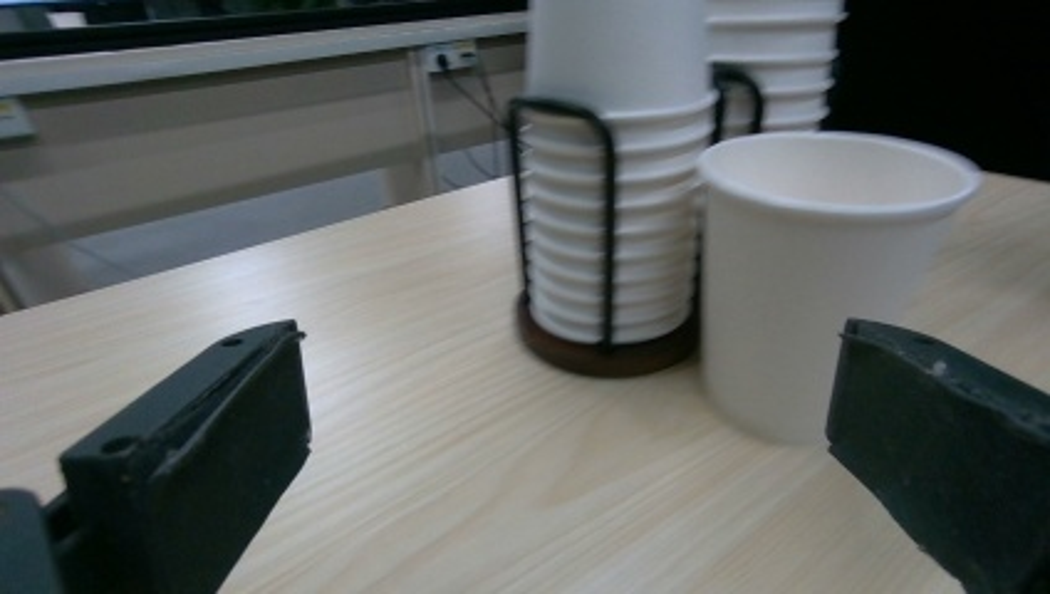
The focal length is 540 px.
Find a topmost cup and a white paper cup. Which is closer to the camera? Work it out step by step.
Topmost cup: at (617, 50), depth ≈ 20.4 cm
White paper cup: at (863, 223), depth ≈ 15.9 cm
Compare the depths: 15.9 < 20.4
Closer: white paper cup
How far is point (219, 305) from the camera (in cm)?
34.8
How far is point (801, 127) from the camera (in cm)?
27.6
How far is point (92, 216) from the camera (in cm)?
133.4
